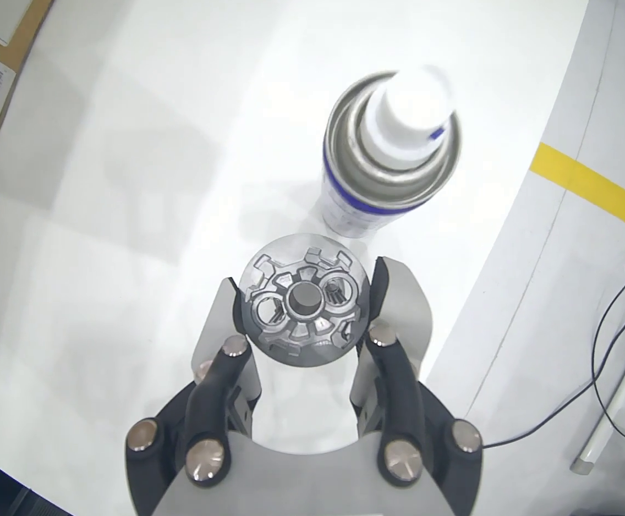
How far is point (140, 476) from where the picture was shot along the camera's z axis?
5.9 centimetres

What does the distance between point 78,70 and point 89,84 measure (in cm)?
1.6

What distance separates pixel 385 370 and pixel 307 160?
0.473ft

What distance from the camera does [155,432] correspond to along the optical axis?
66 millimetres

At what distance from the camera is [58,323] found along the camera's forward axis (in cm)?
18.7

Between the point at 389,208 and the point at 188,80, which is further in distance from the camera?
the point at 188,80

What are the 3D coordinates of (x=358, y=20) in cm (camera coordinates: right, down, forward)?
(3.1, -16.0, 17.6)

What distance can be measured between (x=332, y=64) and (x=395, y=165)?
146 mm

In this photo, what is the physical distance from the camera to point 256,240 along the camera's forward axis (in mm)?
181

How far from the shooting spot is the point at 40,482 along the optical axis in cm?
18.9

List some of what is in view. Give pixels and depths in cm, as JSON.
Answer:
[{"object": "upright spray can", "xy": [390, 158], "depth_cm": 7.2}]

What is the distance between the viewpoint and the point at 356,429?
0.18 metres

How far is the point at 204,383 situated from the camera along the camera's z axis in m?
0.07

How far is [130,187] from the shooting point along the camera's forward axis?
183 millimetres

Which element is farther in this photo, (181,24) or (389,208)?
(181,24)

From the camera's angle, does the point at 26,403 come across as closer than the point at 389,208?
No

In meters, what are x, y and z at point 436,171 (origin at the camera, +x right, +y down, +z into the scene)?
(0.038, -0.026, 0.081)

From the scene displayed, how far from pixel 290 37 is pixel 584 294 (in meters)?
1.07
